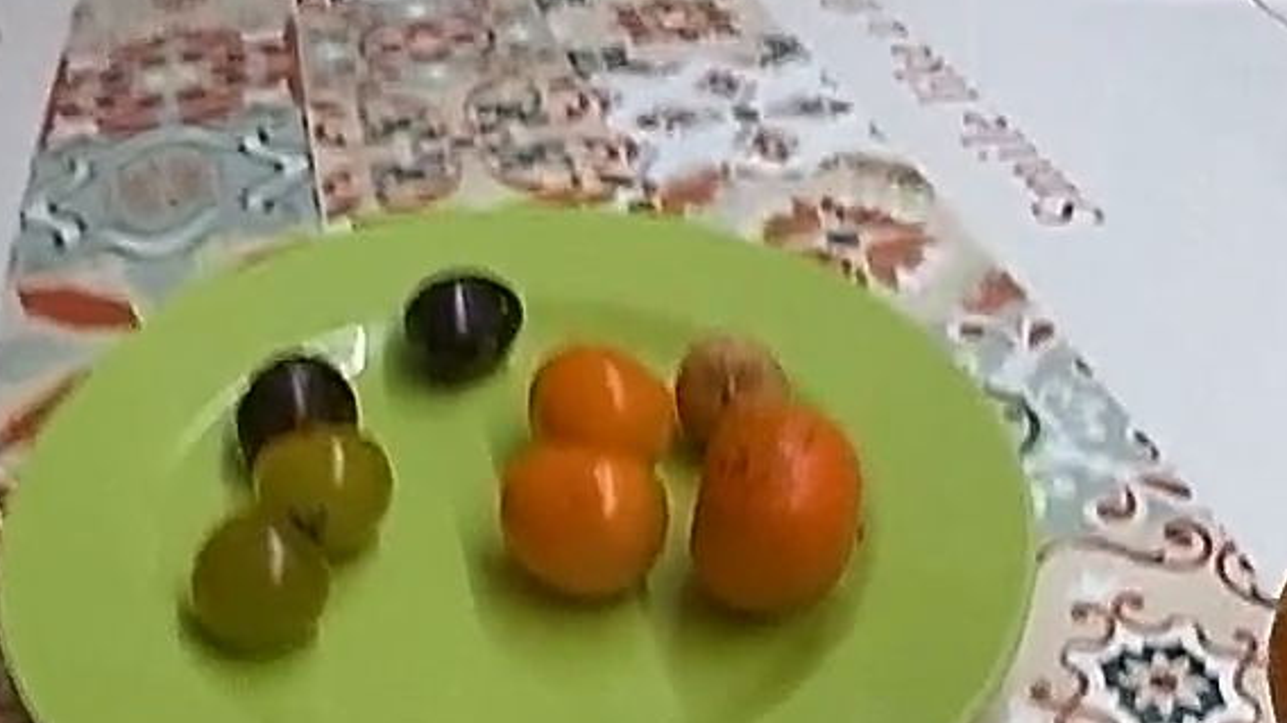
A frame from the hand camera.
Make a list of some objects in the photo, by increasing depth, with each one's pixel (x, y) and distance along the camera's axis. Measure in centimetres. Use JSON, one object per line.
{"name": "green tomato", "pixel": [257, 585], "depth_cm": 25.7}
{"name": "orange tomato", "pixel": [776, 524], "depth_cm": 26.5}
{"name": "orange tomato", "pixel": [585, 522], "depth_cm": 27.2}
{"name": "green tomato", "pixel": [329, 483], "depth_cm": 27.6}
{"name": "orange tomato", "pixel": [592, 395], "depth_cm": 29.4}
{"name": "dark purple tomato", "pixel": [458, 327], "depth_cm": 32.8}

